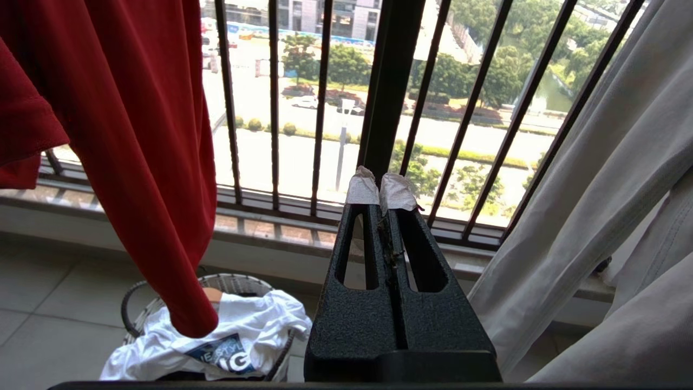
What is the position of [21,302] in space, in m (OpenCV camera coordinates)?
(-1.105, 0.356, 1.147)

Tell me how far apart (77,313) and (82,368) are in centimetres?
20.0

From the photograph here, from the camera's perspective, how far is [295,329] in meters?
0.783

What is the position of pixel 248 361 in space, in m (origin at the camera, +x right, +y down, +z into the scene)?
(-0.225, 0.355, 0.747)

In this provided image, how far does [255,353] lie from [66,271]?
964 mm

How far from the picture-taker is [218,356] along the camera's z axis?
75.4 cm

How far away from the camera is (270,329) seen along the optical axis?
77.8cm

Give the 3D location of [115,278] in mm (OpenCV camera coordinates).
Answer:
(-843, 294, 1226)

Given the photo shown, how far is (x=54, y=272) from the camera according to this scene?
123.7cm

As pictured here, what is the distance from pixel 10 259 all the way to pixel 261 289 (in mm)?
1110

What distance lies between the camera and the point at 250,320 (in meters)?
0.787

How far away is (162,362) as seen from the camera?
0.752 m

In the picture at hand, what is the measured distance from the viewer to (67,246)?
1.318 metres

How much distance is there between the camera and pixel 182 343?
76.2 centimetres

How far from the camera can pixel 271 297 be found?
83.2cm

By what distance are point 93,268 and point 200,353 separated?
78.9cm
